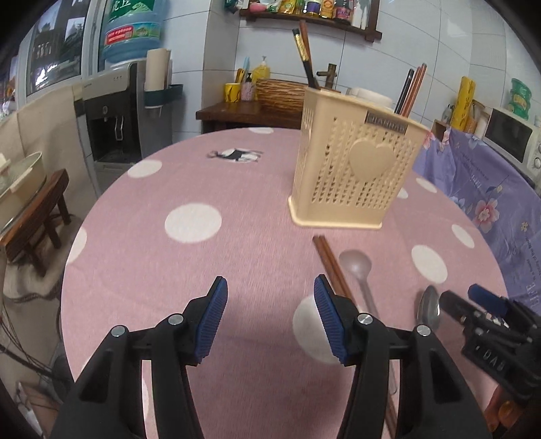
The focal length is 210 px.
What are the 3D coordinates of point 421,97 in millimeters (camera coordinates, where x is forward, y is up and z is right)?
(829, 790, 920)

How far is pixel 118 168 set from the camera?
678 mm

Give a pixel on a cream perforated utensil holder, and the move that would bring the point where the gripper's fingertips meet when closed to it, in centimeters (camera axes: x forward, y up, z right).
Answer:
(355,169), offset (6.9, 9.5, 8.9)

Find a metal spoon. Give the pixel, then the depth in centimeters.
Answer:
(428, 309), 15.4 centimeters

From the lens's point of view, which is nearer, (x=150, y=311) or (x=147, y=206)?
(x=150, y=311)

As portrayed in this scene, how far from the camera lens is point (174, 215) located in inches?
9.44

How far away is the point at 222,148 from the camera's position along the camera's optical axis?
41.0cm

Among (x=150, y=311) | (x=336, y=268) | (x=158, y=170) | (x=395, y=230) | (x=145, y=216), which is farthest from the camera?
(x=158, y=170)

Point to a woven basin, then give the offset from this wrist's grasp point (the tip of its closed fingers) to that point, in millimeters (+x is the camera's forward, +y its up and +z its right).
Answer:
(281,91), offset (542, 552, 39)

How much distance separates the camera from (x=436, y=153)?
0.621 metres

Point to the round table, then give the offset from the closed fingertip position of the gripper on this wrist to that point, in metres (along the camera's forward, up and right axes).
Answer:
(189, 270), offset (0.055, -0.007, -0.078)

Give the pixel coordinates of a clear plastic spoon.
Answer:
(357, 267)

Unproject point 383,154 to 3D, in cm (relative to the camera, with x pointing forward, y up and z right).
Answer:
(18.5, 7.6, 11.7)

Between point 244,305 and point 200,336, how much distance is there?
9.9 cm

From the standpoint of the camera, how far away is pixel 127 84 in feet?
1.476

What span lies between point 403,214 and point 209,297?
1.113 feet

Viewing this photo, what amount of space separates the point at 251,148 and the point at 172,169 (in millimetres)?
175

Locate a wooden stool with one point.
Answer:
(37, 216)

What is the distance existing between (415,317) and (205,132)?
0.972m

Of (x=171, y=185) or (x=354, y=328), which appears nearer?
(x=354, y=328)

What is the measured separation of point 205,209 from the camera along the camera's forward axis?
0.256 m

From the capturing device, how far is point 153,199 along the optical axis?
26.0 centimetres

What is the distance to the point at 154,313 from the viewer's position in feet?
0.478
